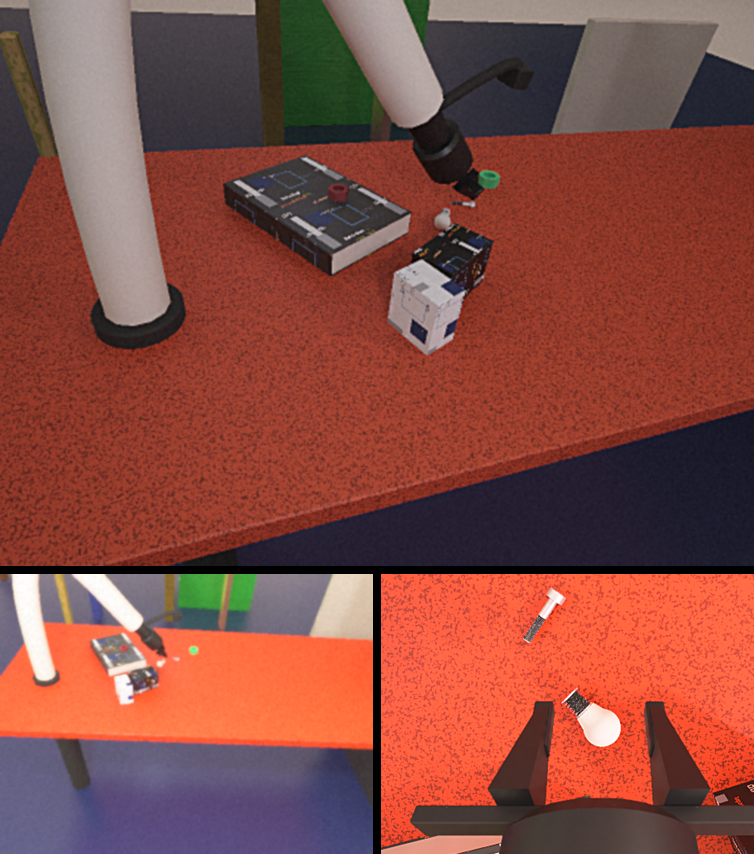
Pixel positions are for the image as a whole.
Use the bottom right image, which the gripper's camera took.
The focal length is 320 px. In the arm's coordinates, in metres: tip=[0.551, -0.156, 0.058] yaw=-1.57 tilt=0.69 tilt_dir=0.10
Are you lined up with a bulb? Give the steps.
Bulb: at (594, 720)
Spot straight below the gripper: (606, 686)
Error right in the image ≈ -0.006 m
Error up in the image ≈ -0.017 m
Image right, in the arm's axes = (cos(yaw), sin(yaw)) = (cos(-1.57), sin(-1.57)) = (0.001, -1.000)
Image up, in the arm's axes = (-sin(yaw), cos(yaw)) = (1.000, 0.001)
Move = error right · image right + error up · image up = -0.006 · (0.001, -1.000) + (-0.017) · (1.000, 0.001) = (-0.017, 0.006) m
Target = tip + move = (0.551, -0.156) + (-0.017, 0.006) = (0.534, -0.150) m
Distance to move = √((-0.017)² + 0.006²) = 0.018 m
Lined up (within 0.02 m)? 0.018 < 0.02, so yes
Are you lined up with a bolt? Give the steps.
Bolt: at (544, 613)
Spot straight below the gripper: (606, 686)
Error right in the image ≈ -0.038 m
Error up in the image ≈ 0.046 m
Image right, in the arm's axes = (cos(yaw), sin(yaw)) = (cos(-1.57), sin(-1.57)) = (0.001, -1.000)
Image up, in the arm's axes = (-sin(yaw), cos(yaw)) = (1.000, 0.001)
Move = error right · image right + error up · image up = -0.038 · (0.001, -1.000) + 0.046 · (1.000, 0.001) = (0.046, 0.038) m
Target = tip + move = (0.551, -0.156) + (0.046, 0.038) = (0.597, -0.118) m
Distance to move = √(0.046² + 0.038²) = 0.060 m
Lined up (within 0.02 m)? 0.060 ≥ 0.02, so no
